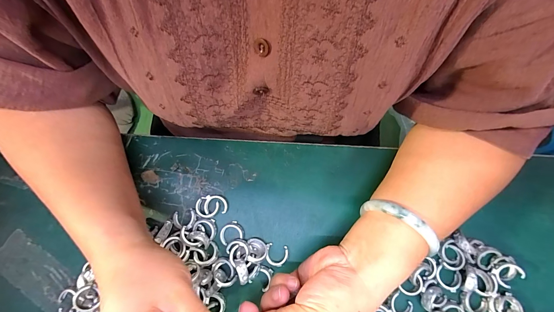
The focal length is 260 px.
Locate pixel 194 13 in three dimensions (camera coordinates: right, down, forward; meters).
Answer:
(-0.058, -0.099, 0.183)

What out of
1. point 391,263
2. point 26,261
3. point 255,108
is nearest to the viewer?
point 391,263

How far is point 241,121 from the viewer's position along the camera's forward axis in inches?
10.32

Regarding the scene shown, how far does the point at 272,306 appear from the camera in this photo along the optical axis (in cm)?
21.3

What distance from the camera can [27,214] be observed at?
0.29 metres

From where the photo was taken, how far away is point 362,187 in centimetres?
28.8

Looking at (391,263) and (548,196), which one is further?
(548,196)

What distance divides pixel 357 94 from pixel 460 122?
8.9cm

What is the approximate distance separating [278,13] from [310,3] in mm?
23

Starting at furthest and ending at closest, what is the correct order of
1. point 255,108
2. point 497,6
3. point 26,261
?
1. point 26,261
2. point 255,108
3. point 497,6

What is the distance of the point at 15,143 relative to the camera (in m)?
0.23

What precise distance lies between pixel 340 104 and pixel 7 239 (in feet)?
1.23

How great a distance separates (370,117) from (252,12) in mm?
134

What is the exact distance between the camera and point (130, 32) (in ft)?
0.62

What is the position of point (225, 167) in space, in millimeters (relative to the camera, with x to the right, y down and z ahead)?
(-58, 13, 300)

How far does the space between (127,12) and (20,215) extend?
270 millimetres

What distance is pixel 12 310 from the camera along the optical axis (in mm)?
271

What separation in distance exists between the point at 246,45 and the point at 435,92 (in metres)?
0.19

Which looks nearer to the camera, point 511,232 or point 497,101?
point 497,101

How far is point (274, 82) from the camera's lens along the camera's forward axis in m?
0.21

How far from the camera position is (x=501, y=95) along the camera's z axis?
0.21 m

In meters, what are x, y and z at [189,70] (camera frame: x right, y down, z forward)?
(-0.068, -0.067, 0.206)
